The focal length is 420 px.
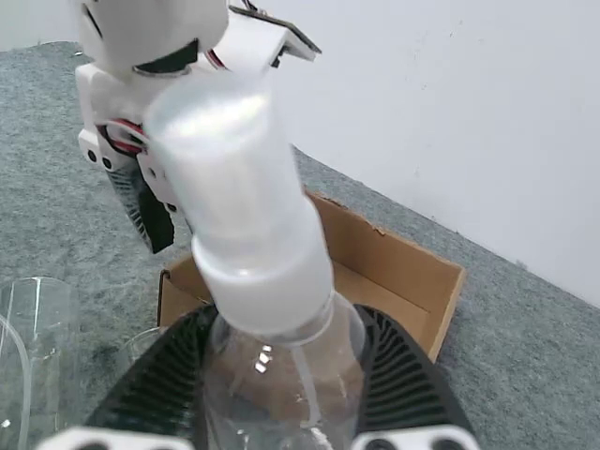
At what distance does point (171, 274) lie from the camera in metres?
0.247

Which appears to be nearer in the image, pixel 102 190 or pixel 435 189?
pixel 102 190

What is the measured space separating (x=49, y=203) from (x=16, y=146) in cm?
10.4

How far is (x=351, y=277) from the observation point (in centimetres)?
35.0

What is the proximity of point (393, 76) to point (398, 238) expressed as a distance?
0.204 metres

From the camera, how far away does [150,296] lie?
287 mm

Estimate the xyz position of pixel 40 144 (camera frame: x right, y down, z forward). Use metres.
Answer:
(-0.259, -0.078, 0.409)

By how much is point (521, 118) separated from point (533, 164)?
44 mm

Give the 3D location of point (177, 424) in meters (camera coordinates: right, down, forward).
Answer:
(-0.025, 0.037, 0.080)

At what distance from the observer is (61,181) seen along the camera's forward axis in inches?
14.50

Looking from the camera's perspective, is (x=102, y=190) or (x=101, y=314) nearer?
(x=101, y=314)

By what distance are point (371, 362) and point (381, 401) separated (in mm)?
11

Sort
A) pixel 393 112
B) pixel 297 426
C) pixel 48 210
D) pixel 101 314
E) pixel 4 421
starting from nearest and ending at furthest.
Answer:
1. pixel 297 426
2. pixel 4 421
3. pixel 101 314
4. pixel 48 210
5. pixel 393 112

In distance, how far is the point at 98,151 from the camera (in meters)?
0.182

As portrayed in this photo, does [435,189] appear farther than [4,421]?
Yes

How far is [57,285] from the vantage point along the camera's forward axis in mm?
276

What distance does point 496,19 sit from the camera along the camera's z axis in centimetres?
37.5

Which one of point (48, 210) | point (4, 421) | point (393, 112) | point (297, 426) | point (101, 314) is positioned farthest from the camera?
point (393, 112)

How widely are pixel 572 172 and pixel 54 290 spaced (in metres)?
0.424

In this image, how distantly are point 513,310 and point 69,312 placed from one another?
341 millimetres

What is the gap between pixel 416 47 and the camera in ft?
1.382

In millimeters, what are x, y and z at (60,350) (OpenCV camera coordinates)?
(-141, 71, 241)

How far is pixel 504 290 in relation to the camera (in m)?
0.388
